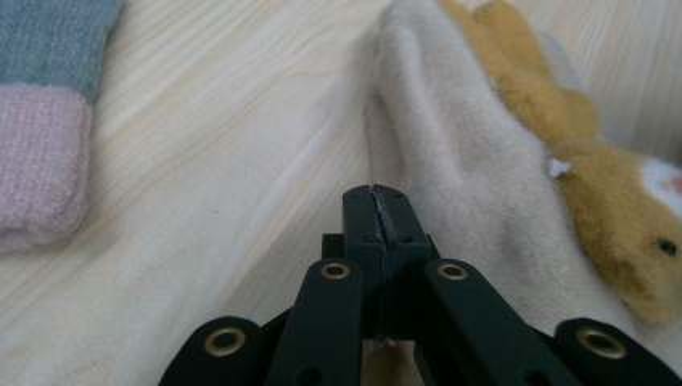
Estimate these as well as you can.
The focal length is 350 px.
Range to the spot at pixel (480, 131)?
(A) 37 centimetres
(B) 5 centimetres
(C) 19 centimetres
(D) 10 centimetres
(D)
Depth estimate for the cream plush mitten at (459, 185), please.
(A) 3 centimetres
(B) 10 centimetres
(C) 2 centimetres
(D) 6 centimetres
(B)
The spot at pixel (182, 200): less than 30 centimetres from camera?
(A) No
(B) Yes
(B)
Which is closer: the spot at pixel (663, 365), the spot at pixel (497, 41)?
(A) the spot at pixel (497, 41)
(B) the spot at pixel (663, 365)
(B)
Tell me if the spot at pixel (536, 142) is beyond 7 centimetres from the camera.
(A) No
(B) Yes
(B)
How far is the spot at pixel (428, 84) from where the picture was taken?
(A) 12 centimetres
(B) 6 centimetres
(A)
